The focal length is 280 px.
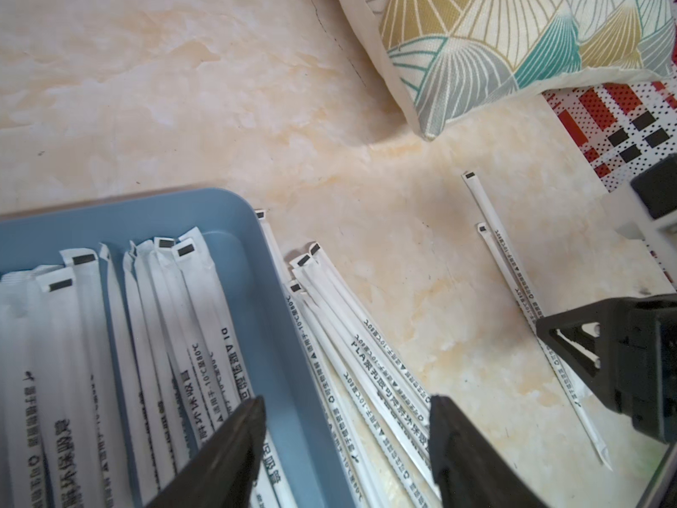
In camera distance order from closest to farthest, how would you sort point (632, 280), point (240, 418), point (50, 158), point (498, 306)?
1. point (240, 418)
2. point (50, 158)
3. point (498, 306)
4. point (632, 280)

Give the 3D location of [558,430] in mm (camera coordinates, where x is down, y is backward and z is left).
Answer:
(142, -242, -189)

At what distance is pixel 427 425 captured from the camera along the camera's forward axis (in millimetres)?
204

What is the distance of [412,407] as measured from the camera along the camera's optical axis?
0.674 ft

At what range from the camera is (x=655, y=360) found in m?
0.156

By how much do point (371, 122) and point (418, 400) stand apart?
0.248 meters

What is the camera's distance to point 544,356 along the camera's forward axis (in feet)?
0.868

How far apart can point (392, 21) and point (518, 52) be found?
99 mm

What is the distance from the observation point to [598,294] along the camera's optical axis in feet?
1.058

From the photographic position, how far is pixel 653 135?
397 millimetres

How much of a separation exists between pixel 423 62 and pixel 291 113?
124 millimetres

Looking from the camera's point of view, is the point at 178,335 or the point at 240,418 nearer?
the point at 240,418

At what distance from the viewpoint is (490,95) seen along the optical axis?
0.222 metres

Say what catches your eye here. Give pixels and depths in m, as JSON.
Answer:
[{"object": "storage box", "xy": [268, 334], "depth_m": 0.191}]

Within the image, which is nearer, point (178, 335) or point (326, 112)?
point (178, 335)

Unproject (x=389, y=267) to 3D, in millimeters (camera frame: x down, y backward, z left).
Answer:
(11, -243, -44)

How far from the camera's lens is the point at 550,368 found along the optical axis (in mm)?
262

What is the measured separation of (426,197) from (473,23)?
0.436 ft
